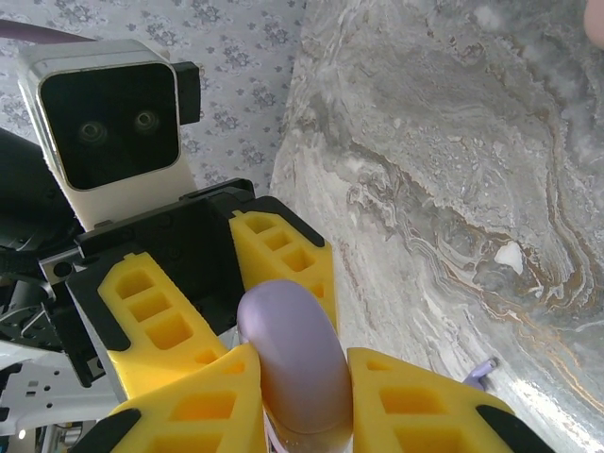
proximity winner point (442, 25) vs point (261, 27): point (442, 25)
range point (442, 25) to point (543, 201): 7.3 inches
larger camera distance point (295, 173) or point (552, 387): point (295, 173)
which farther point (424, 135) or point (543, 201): point (424, 135)
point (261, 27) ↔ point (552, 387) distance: 26.7 inches
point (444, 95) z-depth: 12.0 inches
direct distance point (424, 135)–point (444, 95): 1.4 inches
